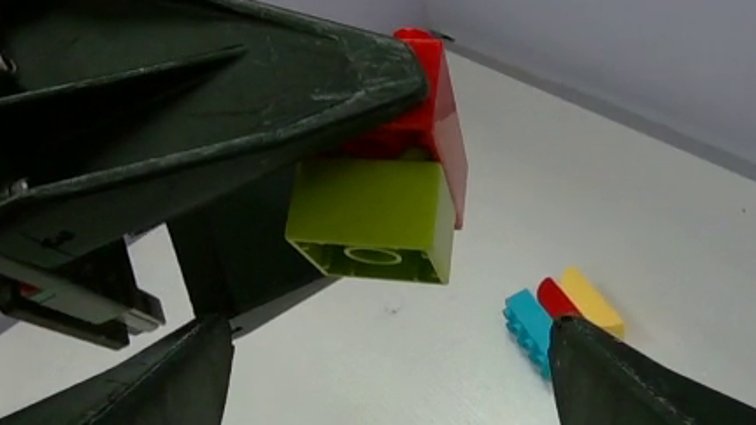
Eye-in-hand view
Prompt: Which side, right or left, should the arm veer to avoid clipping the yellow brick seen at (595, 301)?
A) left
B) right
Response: A

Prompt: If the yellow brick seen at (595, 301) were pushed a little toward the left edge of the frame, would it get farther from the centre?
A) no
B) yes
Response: A

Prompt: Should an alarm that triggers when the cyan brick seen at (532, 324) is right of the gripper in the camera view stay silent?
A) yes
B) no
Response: B

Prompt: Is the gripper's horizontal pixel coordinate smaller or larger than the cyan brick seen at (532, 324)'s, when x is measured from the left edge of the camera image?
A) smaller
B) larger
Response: A

